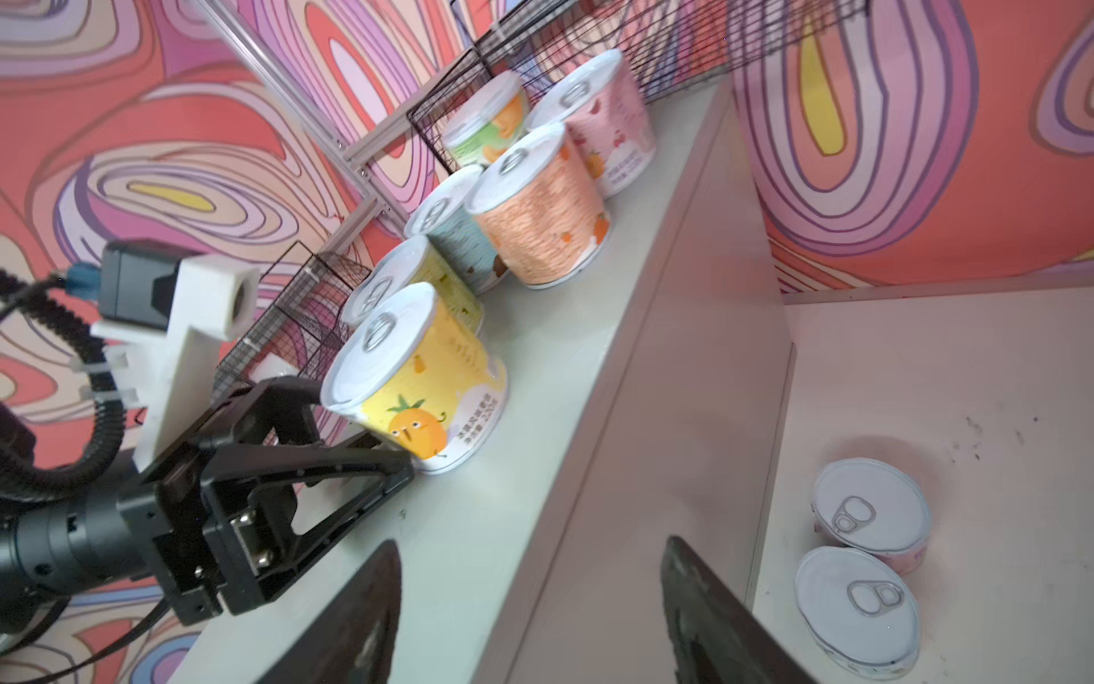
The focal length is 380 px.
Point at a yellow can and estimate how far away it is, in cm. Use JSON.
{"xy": [416, 381], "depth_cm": 17.0}
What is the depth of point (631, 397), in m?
0.200
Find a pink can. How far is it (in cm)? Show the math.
Position in the image: (872, 511)
Opposite edges: (855, 547), (895, 468)
Apparent size = sqrt((895 - 855)^2 + (547 - 468)^2) = 89 px
Real size ≈ 7.3 cm
Distance from the camera = focal length * real size / apparent size = 380 * 7.3 / 89 = 31.2 cm
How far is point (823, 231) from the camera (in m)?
0.489
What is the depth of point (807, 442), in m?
0.426
